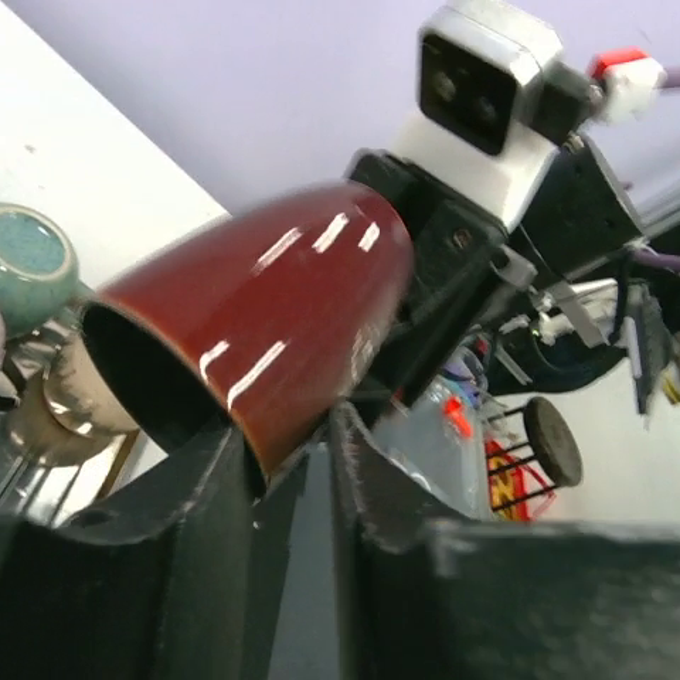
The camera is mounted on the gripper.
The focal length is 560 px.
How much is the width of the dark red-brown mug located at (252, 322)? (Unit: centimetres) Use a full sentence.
The real-world width of the dark red-brown mug located at (252, 322) is close to 5.7 centimeters.
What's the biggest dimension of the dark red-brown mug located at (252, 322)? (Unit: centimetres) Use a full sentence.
The object referred to as the dark red-brown mug located at (252, 322) is roughly 9.8 centimeters long.
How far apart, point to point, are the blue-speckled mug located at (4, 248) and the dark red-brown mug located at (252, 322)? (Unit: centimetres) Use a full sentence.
Measured point to point, the blue-speckled mug located at (4, 248) and the dark red-brown mug located at (252, 322) are 38.7 centimeters apart.
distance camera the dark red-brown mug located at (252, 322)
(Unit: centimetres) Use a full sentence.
From where the picture was taken, the dark red-brown mug located at (252, 322) is about 12.5 centimeters away.
